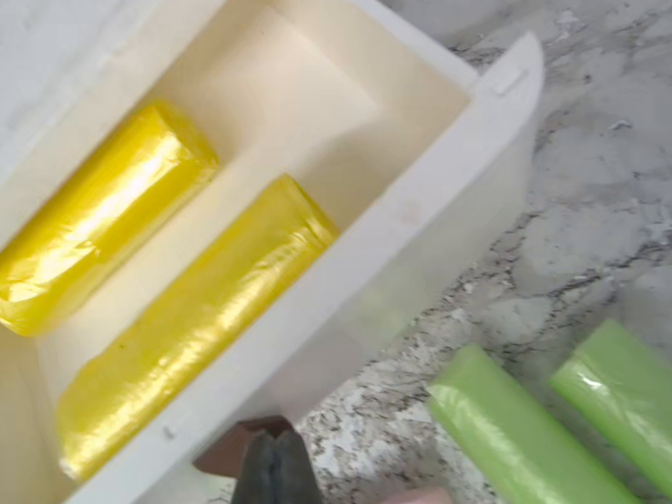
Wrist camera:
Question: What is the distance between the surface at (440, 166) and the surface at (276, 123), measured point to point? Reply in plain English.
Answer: approx 10.8cm

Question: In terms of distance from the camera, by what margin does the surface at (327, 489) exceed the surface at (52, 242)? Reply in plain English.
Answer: About 15.6cm.

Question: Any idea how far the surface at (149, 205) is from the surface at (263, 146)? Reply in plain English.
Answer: It's about 5.8cm.

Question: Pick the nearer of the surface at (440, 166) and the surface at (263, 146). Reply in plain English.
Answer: That would be the surface at (440, 166).

